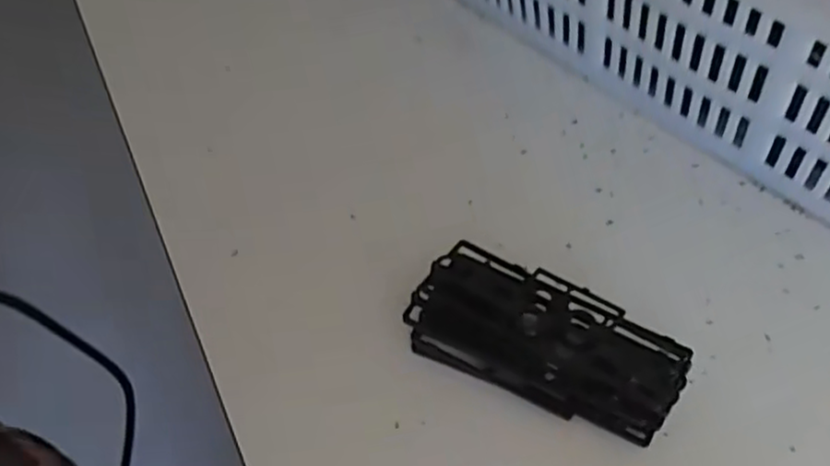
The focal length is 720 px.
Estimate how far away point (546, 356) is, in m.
0.328
